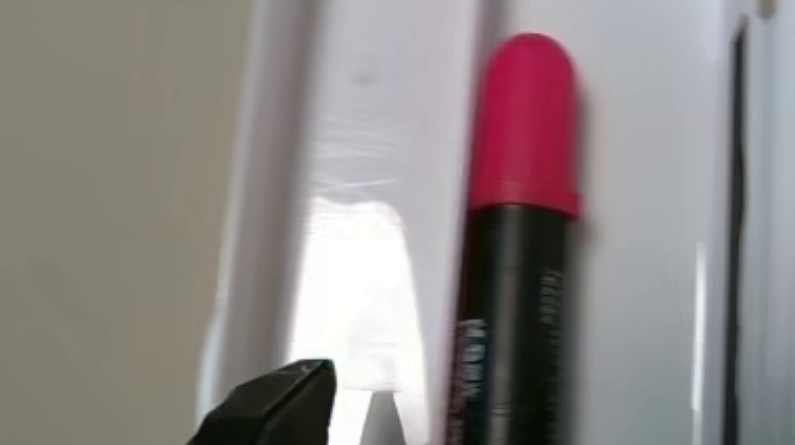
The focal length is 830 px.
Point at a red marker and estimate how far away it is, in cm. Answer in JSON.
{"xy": [503, 437], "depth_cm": 13.1}
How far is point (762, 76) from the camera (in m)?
0.144
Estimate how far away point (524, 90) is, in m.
0.142
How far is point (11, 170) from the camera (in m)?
0.153
